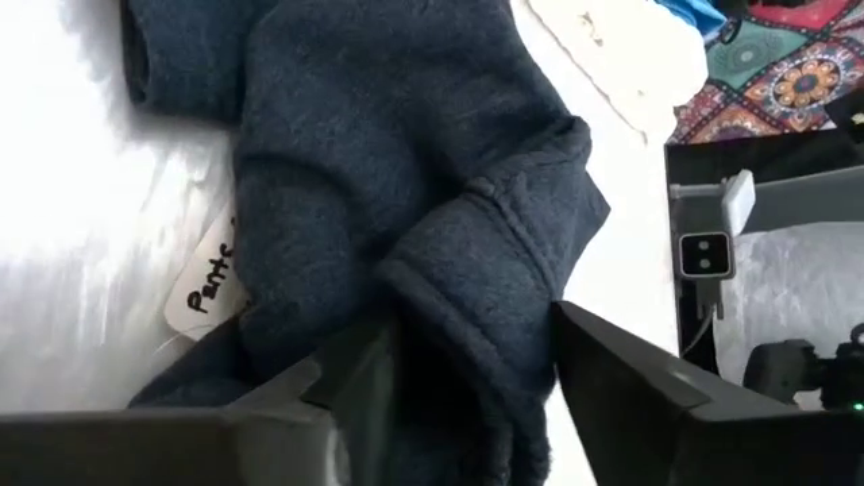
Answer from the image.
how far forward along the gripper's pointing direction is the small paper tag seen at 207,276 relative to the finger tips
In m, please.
0.021 m
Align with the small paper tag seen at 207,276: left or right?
Left
